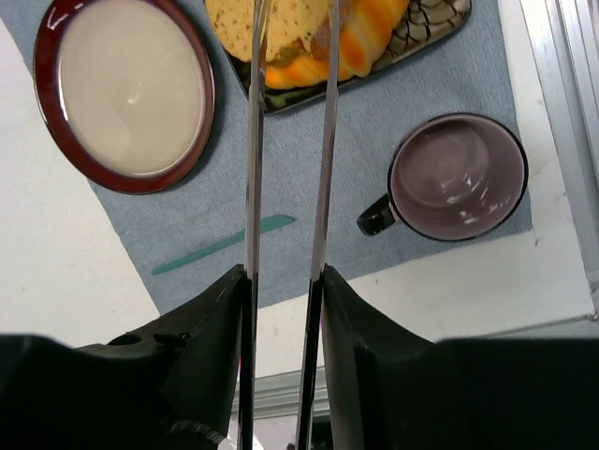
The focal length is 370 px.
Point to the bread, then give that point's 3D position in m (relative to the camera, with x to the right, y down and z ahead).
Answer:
[291,19], at (-0.005, -0.137, 0.236)

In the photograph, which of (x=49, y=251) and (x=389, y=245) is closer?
(x=389, y=245)

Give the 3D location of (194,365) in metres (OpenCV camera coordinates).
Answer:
(-0.021, 0.027, 0.074)

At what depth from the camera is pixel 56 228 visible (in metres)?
0.453

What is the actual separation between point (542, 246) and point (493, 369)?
14.04 inches

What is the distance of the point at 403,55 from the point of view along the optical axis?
28.7cm

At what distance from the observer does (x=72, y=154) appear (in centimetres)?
39.2

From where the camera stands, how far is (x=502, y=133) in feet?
0.778

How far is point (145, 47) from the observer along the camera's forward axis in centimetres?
34.8

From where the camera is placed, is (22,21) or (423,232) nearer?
(423,232)

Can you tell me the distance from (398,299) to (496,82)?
0.215 meters

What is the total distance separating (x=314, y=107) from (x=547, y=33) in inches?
7.46

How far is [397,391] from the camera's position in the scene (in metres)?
0.049

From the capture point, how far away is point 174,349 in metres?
0.065

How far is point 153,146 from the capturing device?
378 mm

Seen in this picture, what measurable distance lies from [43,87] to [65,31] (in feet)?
0.205

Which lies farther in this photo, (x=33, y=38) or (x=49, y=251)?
(x=49, y=251)

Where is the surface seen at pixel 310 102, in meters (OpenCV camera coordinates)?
(0.009, -0.115, 0.331)
